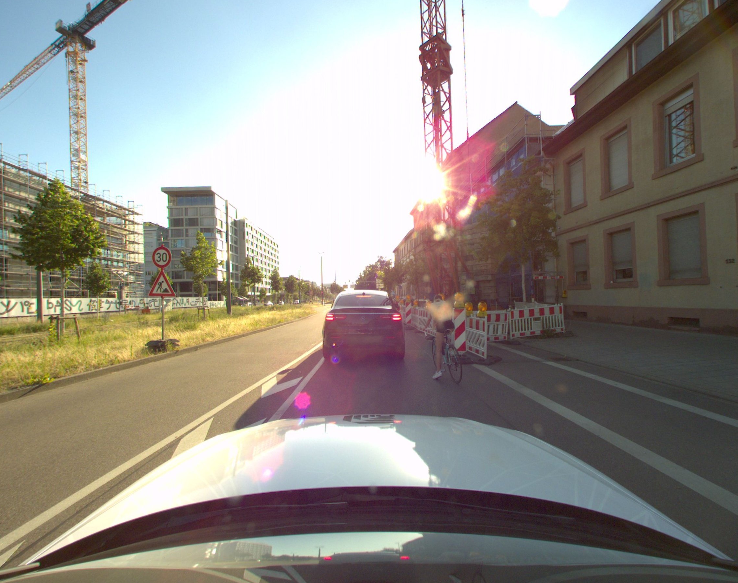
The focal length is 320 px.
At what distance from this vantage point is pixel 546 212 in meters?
10.9

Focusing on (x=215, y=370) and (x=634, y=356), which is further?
(x=634, y=356)

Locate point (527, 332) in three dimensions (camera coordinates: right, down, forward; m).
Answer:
(5.21, 1.34, 10.52)

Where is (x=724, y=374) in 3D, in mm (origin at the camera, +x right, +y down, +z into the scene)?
(6157, 1421, 5566)

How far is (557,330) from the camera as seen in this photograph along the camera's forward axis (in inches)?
425

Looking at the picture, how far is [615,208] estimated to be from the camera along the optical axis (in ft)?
40.7

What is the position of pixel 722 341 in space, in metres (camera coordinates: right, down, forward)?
(8.81, 1.24, 8.03)

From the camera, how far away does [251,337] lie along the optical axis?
1212cm

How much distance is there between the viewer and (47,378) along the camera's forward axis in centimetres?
532

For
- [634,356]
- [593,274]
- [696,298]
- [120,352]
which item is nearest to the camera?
[634,356]

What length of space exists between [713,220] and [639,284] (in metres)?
2.90

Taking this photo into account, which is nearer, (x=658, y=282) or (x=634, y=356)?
(x=634, y=356)

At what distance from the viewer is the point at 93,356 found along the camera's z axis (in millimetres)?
7315

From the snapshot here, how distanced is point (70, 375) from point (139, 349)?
2786mm

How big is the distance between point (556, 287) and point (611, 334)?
6.13 m

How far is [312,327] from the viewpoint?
53.6 ft

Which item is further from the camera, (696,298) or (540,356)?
(696,298)

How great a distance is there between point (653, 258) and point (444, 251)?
26.0 feet

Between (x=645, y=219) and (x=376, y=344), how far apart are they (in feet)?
35.7

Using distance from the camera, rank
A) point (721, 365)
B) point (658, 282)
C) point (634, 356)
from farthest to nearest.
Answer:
point (658, 282) > point (634, 356) > point (721, 365)

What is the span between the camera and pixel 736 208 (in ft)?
28.1

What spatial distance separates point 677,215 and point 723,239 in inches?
63.5

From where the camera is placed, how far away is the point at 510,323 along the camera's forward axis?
447 inches
